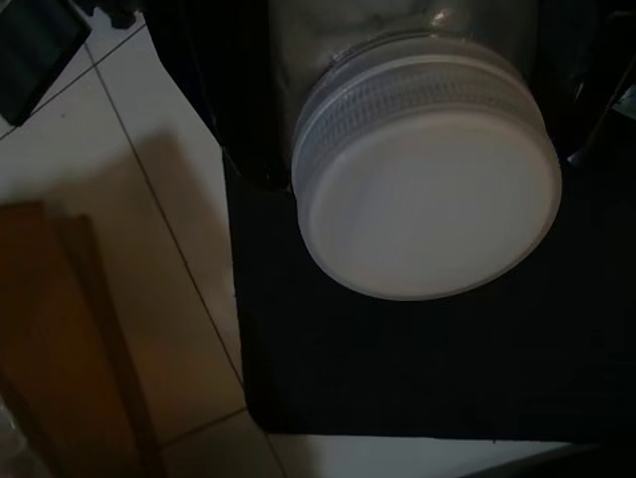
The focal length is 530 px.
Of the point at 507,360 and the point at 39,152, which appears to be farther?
the point at 39,152

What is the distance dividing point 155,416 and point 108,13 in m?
0.641

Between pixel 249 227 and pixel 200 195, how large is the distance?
97 millimetres

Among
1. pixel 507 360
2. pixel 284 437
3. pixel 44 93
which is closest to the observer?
pixel 507 360

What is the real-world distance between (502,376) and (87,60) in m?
0.803

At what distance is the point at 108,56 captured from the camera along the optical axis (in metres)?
0.871

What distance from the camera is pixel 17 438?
0.529 meters

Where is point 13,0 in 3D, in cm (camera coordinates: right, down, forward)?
(-49.9, -39.2, 90.3)

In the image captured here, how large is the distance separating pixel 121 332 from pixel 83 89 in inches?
15.92

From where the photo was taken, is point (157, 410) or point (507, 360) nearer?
point (507, 360)

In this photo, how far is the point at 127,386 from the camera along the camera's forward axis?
0.858m

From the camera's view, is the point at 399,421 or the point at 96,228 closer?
the point at 399,421

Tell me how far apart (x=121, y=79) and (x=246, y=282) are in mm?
387

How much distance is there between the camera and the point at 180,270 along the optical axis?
0.840 meters

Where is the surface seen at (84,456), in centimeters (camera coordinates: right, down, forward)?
(-26.7, 24.9, 61.1)

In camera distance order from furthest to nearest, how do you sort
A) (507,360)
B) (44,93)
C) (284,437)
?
(44,93) → (284,437) → (507,360)

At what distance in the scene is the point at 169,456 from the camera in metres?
0.866

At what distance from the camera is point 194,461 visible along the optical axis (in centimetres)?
85.1

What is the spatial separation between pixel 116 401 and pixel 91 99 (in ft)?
1.643

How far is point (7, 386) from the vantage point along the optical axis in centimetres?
56.5

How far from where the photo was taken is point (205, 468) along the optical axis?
0.845 m

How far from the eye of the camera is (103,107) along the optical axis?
88.2cm

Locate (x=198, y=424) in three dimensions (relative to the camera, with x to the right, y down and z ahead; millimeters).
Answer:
(-188, 295, 842)
